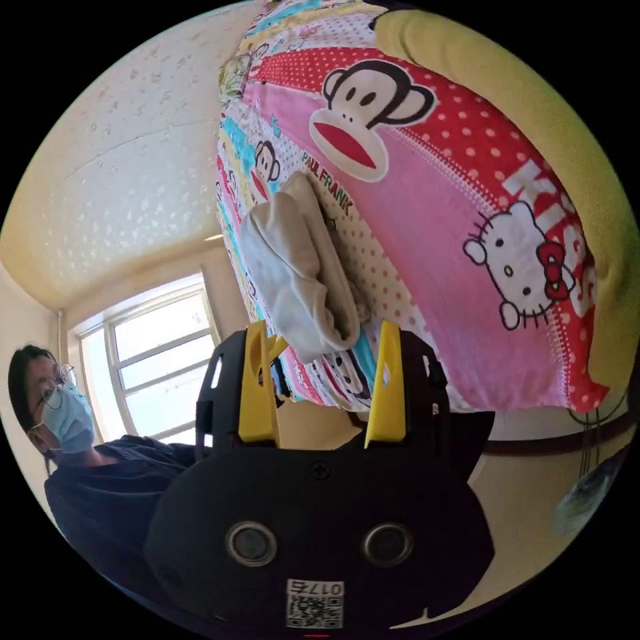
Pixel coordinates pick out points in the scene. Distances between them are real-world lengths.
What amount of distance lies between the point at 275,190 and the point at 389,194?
14.30 inches

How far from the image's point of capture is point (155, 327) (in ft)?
5.230

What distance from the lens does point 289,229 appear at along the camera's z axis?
0.238 metres

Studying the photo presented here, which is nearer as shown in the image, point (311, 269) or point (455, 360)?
point (455, 360)

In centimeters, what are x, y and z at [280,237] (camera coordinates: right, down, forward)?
(-5.3, -12.4, 23.6)

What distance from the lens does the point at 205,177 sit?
1027 millimetres

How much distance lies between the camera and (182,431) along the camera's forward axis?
1408mm

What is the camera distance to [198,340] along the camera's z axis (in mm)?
1749

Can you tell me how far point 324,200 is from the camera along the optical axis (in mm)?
265

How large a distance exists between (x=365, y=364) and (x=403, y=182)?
262 millimetres

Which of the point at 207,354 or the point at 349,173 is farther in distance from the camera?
the point at 207,354

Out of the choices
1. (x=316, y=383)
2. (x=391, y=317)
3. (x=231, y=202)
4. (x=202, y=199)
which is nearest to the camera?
(x=391, y=317)

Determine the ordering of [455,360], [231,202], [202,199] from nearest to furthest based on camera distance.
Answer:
1. [455,360]
2. [231,202]
3. [202,199]

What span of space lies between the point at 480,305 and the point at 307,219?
25.7cm

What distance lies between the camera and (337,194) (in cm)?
23.3

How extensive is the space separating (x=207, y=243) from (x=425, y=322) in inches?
89.12

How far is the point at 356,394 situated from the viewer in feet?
1.205

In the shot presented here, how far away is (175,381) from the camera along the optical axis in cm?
153.8

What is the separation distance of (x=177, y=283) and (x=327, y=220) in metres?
2.089

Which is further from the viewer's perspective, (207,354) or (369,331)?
(207,354)

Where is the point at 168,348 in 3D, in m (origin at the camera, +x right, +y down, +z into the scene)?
(-1.587, 0.224, 1.580)

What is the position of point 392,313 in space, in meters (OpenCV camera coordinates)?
(0.091, -0.017, 0.218)

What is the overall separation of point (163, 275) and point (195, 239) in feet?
1.710
